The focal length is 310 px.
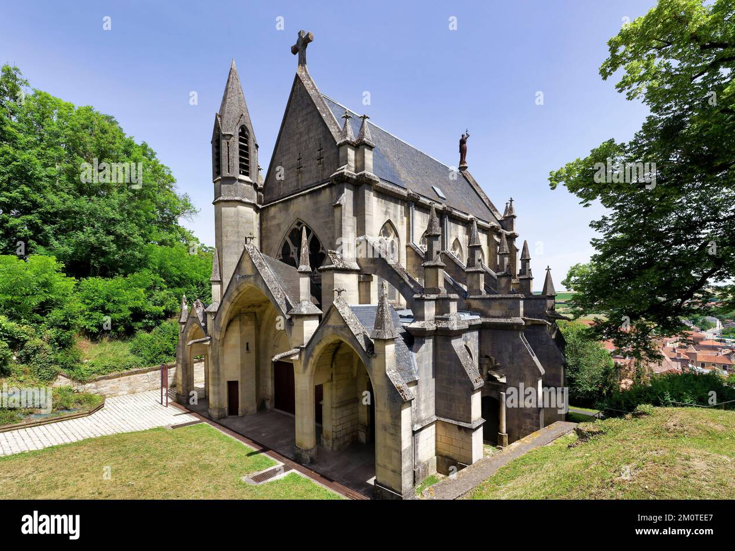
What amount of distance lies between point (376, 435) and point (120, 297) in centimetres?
2359

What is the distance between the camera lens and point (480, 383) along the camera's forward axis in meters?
11.0

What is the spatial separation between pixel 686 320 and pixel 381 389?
637 inches

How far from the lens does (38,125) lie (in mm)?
24095

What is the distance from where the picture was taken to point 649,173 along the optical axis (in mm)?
11962

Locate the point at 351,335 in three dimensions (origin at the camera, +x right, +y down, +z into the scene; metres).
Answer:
(-0.55, 2.01, 10.38)

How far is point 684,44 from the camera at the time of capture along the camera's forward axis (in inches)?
399

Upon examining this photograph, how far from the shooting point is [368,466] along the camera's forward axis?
38.5 feet

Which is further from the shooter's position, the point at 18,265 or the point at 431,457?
the point at 18,265

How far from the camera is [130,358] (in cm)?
2177

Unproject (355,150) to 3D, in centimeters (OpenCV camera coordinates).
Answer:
(-58, -605, 1478)

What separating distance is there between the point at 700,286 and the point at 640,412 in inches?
239

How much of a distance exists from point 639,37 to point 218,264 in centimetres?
2072

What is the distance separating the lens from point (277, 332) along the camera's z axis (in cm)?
1757

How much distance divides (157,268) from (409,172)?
24090 millimetres

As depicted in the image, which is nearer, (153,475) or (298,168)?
(153,475)

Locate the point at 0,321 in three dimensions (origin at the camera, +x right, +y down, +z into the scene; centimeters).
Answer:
(-2017, 251, 1684)

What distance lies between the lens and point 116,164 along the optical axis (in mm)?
27224

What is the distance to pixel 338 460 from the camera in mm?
12189

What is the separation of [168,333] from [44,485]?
617 inches
